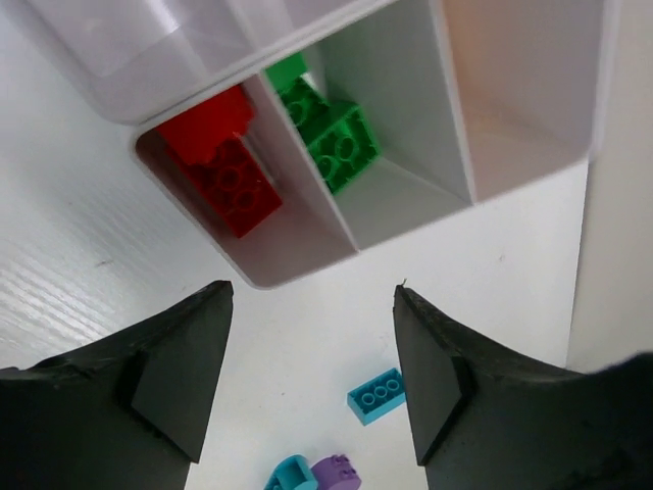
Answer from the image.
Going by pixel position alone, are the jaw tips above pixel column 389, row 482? Yes.
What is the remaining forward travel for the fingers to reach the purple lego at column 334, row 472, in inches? That'd be 0.4 in.
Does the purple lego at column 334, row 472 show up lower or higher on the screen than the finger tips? In the photo, the purple lego at column 334, row 472 appears lower than the finger tips.
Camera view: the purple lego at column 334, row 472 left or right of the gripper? The answer is right.
